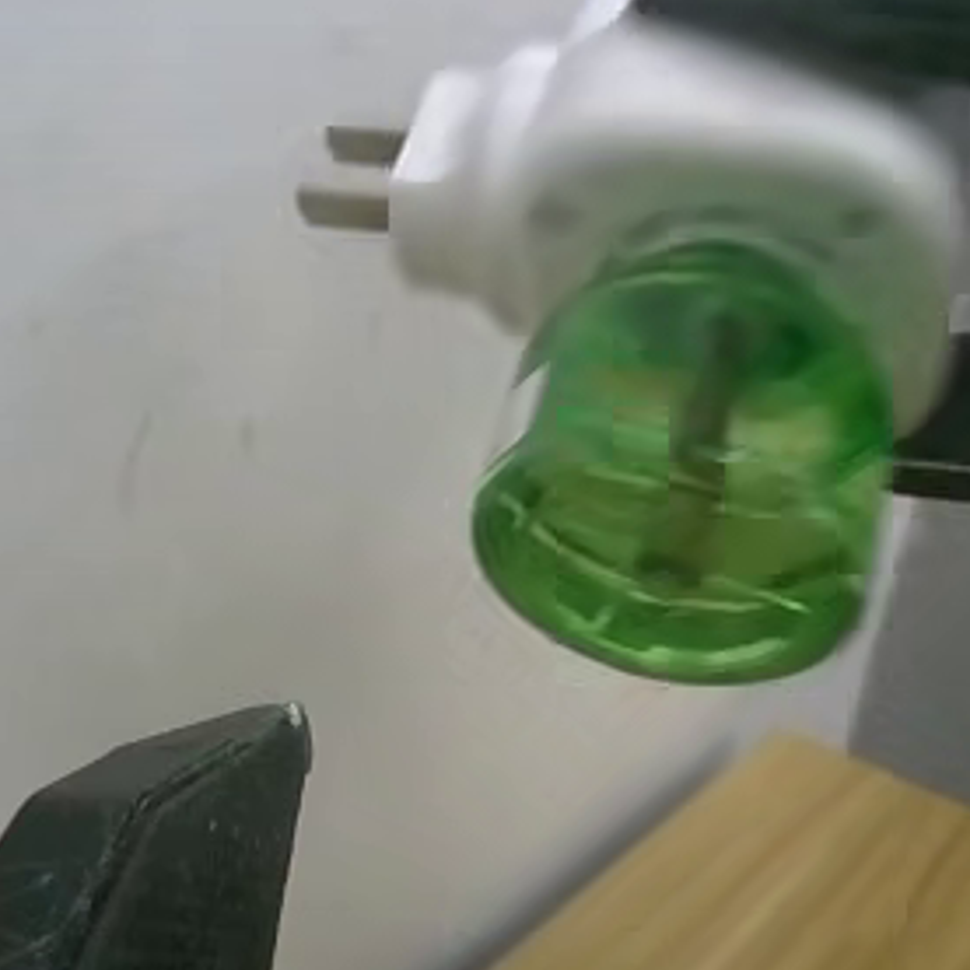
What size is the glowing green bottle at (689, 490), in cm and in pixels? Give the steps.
Actual span ≈ 4.2 cm
Edges: (630, 671), (769, 252)
Span in the image = √((769 - 630)² + (671 - 252)²) = 441 px
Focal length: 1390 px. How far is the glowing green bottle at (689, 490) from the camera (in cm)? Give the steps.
Depth = focal length × actual span / span in the image = 1390 × 4.2 / 441 = 13.2 cm
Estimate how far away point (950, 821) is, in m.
0.510
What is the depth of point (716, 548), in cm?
12.7
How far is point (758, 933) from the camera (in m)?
0.437
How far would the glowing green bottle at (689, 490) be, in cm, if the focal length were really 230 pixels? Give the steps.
Depth = focal length × actual span / span in the image = 230 × 4.2 / 441 = 2.2 cm
